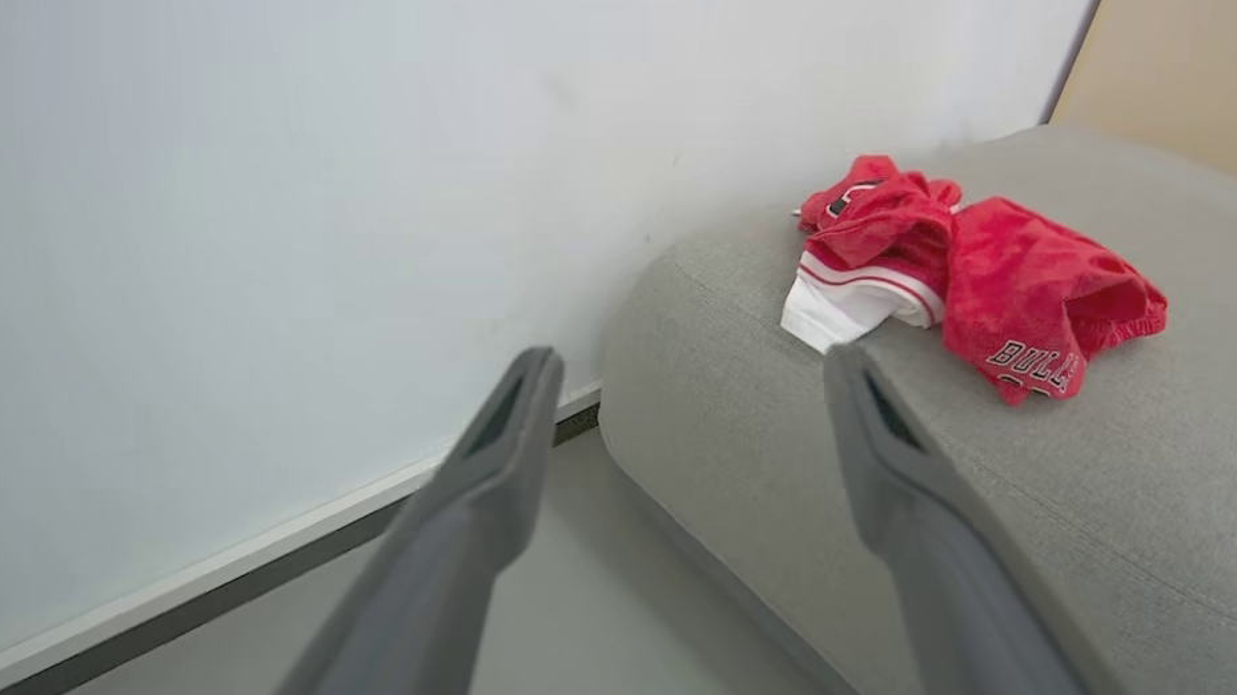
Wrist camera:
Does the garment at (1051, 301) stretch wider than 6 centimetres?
yes
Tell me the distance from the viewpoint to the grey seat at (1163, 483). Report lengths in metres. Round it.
approximately 0.40 metres
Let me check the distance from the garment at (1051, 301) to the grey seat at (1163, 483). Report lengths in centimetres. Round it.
approximately 14 centimetres
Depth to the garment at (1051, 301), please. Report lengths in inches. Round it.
approximately 15 inches
